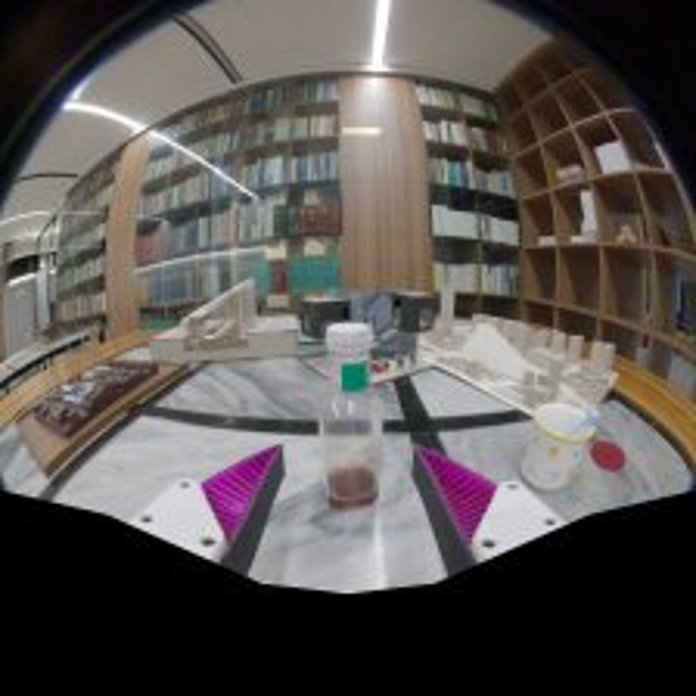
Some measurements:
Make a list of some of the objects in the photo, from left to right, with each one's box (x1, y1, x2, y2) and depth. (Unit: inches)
wooden bookshelf: [134, 75, 342, 323]; 78.2 in
white architectural model: [149, 280, 298, 364]; 32.1 in
clear glass bottle: [317, 323, 382, 510]; 9.4 in
wooden bookshelf: [416, 81, 534, 317]; 71.3 in
white architectural model: [419, 314, 618, 413]; 25.8 in
white polka dot cup: [522, 404, 597, 491]; 9.3 in

